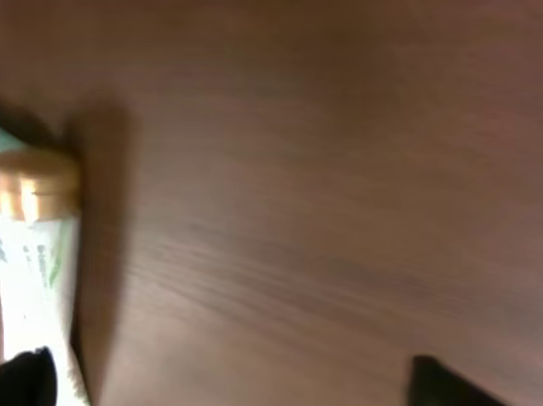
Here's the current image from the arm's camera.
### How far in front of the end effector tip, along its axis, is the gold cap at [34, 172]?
0.145 meters

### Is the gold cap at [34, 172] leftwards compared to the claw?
yes

